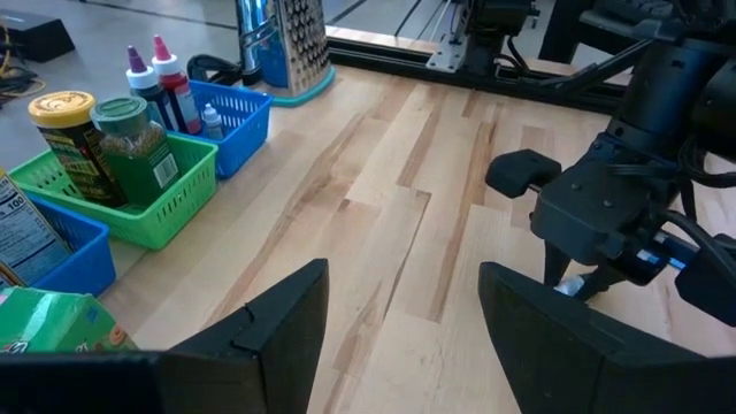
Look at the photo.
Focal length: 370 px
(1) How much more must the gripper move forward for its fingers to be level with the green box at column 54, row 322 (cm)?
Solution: Still 3.8 cm.
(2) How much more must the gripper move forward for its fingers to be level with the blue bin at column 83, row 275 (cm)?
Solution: Still 15.0 cm.
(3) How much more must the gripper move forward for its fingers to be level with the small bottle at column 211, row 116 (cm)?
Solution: Still 36.2 cm.
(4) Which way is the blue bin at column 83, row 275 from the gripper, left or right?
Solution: Left, that's it.
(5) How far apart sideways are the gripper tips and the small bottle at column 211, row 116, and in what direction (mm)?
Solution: 205 mm left, roughly.
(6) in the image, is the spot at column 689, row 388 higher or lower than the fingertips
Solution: The spot at column 689, row 388 is lower in the image.
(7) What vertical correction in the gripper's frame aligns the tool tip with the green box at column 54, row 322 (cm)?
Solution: Move 4.6 cm down.
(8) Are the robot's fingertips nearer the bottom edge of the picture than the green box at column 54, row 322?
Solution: No.
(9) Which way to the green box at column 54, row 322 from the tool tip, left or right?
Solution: I'm going with left.
